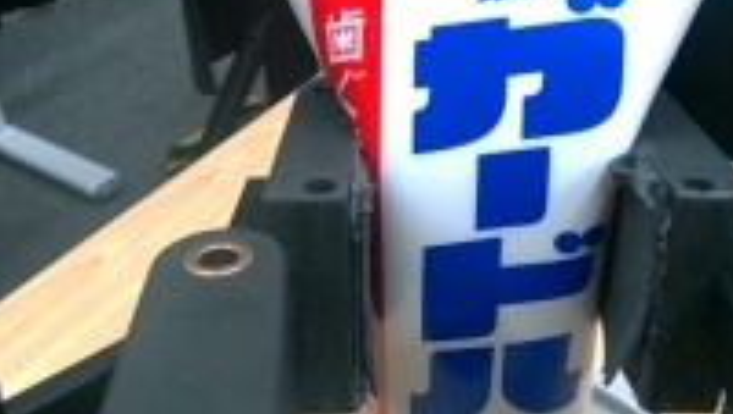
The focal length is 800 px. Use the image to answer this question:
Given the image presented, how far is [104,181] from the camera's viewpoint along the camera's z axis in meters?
1.550

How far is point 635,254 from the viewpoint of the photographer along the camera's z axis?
3.39 inches

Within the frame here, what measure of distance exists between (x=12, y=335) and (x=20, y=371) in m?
0.026

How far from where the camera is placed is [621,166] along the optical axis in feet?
0.286

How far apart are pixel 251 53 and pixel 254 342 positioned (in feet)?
4.822

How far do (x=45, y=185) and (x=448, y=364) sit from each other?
1.632 metres

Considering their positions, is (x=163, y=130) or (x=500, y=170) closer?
(x=500, y=170)

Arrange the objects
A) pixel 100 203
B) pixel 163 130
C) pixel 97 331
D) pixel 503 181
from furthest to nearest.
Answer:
pixel 163 130 > pixel 100 203 > pixel 97 331 > pixel 503 181

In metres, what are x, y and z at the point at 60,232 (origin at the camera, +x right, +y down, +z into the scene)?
(-0.549, 0.044, 1.480)

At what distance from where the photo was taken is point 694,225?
7.9 centimetres

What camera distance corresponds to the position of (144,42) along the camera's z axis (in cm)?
209.0

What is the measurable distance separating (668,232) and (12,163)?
5.761 ft

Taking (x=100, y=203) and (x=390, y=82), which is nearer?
(x=390, y=82)

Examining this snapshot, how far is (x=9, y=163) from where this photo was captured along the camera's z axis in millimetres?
1667

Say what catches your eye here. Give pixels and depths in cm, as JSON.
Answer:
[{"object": "white toothpaste tube", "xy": [496, 45], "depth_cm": 8.1}]

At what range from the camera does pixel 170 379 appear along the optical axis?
6.2 cm

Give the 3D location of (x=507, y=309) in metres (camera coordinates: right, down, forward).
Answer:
(0.017, 0.012, 0.096)

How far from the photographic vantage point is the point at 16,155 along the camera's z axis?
163.6 cm
